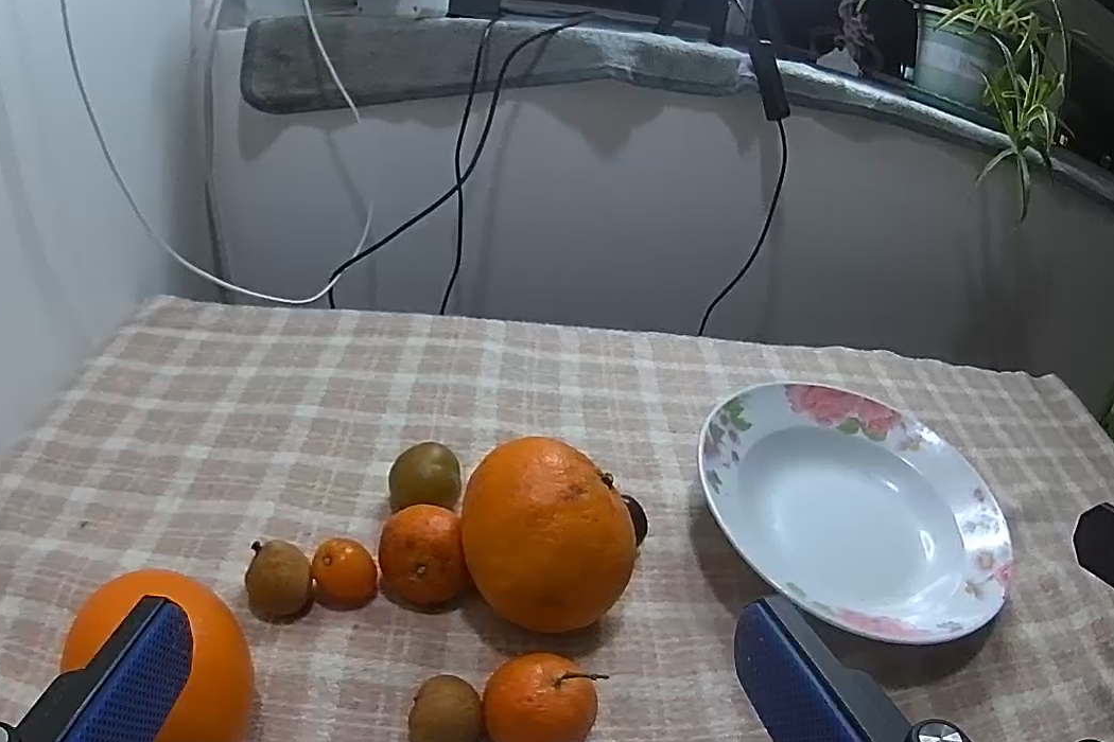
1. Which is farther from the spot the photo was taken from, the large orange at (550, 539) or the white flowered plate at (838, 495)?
the white flowered plate
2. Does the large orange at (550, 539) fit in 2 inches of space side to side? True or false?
false
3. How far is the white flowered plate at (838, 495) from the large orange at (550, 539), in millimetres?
About 193 millimetres apart.
